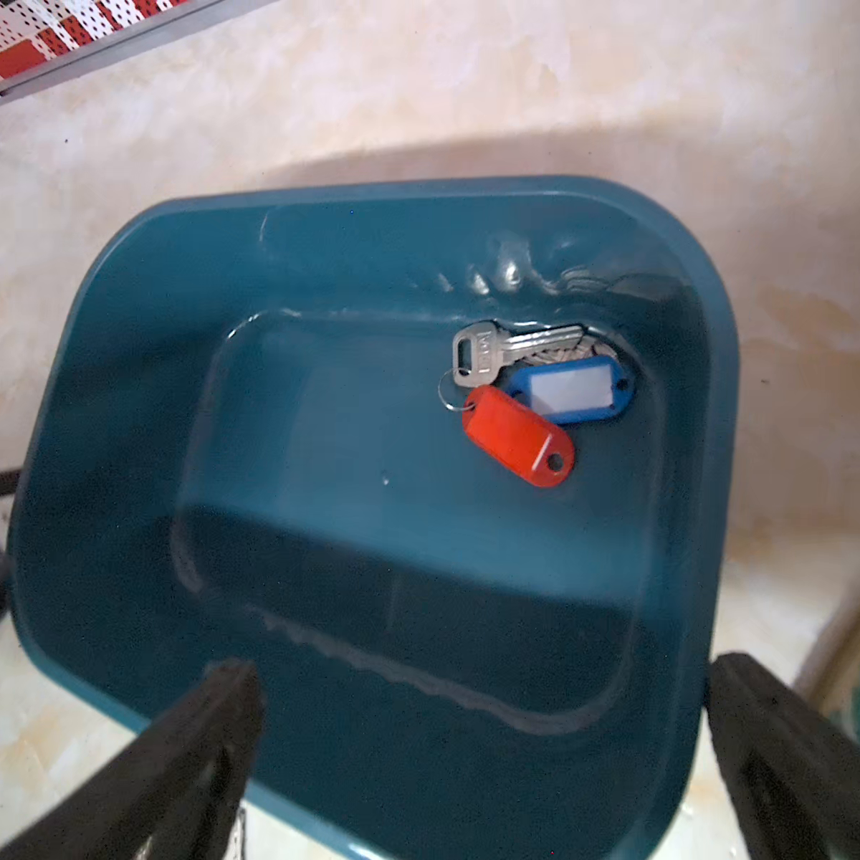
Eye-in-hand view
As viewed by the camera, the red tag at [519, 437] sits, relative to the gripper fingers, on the right.
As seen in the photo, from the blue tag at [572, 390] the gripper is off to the left.
